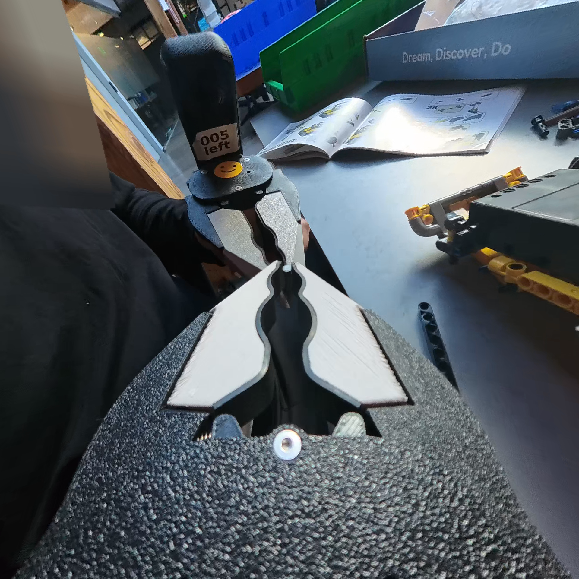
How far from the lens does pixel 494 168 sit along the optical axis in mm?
215

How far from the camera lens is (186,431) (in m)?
0.06

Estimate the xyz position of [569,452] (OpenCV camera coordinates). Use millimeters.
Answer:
(120, 70, 104)

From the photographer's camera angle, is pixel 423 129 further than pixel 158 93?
No

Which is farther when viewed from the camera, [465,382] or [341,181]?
[341,181]

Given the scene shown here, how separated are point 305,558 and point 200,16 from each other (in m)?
5.37

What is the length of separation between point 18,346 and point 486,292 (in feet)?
0.97

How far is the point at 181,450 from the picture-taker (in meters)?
0.05

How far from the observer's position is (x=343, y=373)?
7.2 centimetres

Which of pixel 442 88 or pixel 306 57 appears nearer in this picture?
pixel 442 88

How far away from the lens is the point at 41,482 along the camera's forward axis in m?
0.14

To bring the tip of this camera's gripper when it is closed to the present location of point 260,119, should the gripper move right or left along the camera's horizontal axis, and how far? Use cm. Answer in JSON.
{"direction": "left", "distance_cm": 7.3}

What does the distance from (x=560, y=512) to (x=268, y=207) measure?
221mm

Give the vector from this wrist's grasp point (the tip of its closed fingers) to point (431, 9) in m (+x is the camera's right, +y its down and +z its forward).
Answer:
(0.194, -0.368, 0.179)

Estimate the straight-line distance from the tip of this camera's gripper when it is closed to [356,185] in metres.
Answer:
0.19

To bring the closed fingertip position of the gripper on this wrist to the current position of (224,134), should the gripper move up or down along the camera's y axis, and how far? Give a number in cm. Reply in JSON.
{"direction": "up", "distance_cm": 11.5}

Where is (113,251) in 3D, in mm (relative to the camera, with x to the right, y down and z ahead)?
(-178, -39, 246)

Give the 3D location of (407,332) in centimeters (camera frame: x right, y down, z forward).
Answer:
(7.8, 2.8, 16.1)

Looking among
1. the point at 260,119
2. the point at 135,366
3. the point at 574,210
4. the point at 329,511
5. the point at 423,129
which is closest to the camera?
the point at 329,511

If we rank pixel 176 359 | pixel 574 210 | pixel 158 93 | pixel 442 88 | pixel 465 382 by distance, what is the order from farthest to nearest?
pixel 158 93 → pixel 442 88 → pixel 465 382 → pixel 574 210 → pixel 176 359

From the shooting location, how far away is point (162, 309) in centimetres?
25.0

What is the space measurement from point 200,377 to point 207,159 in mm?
212

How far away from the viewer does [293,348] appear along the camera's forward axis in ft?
0.81

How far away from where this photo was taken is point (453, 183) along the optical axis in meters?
0.22

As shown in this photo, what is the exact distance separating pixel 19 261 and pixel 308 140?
344mm

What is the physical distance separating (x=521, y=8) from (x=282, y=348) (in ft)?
1.62

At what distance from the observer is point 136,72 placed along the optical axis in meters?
4.42
